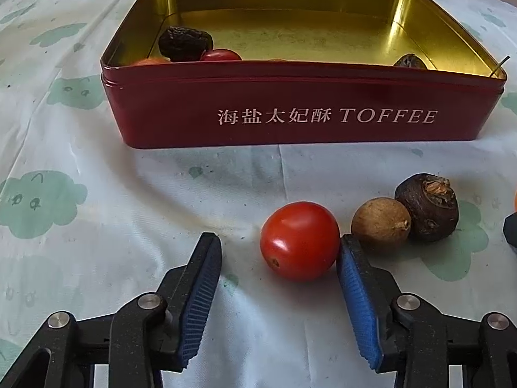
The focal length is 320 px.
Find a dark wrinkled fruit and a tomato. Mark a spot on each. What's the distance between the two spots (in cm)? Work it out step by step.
Dark wrinkled fruit: pixel (428, 195), depth: about 13.1 cm
Tomato: pixel (300, 241), depth: about 10.6 cm
Difference in the image plane: about 6.2 cm
Depth difference = 13.1 - 10.6 = 2.5 cm
Total distance = sqrt(difference in the image plane^2 + depth difference^2) = sqrt(6.2^2 + 2.5^2) = 6.7 cm
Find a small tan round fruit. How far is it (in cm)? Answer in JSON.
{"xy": [382, 220], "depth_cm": 12.0}
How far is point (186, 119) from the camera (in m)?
0.15
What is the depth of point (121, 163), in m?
0.15
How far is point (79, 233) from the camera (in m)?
0.12
